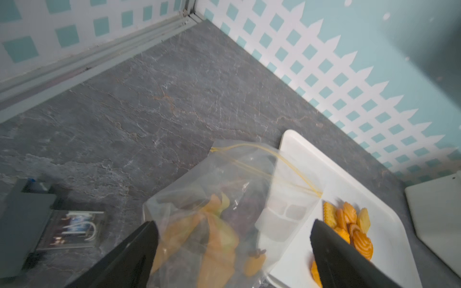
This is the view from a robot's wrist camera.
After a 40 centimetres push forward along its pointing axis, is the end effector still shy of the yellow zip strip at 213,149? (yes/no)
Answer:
no
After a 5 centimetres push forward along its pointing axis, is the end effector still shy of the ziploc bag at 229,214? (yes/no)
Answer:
yes
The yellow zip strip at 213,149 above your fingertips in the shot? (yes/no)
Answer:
Yes.
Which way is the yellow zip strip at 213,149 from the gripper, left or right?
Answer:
Looks like left.
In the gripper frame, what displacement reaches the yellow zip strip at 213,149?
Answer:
Move 3.0 centimetres to the left, 4.1 centimetres down and 16.1 centimetres forward.
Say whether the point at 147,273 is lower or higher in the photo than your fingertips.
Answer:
In the photo, the point at 147,273 appears lower than the fingertips.
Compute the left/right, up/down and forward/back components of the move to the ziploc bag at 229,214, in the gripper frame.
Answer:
The TCP reaches the ziploc bag at 229,214 after a tool-frame translation of 0.4 centimetres to the left, 9.1 centimetres down and 8.6 centimetres forward.
